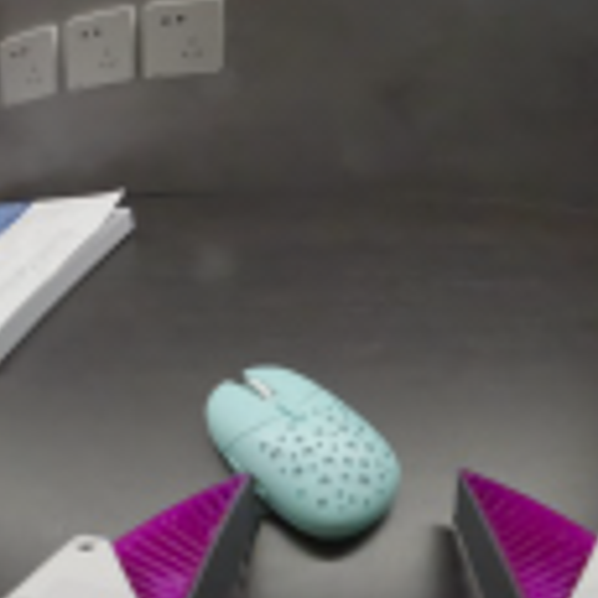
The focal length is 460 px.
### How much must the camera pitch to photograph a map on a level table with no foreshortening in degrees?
57

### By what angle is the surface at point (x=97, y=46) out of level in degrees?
90

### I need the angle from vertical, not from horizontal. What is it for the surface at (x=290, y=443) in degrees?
74

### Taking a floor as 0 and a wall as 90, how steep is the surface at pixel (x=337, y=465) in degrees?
17

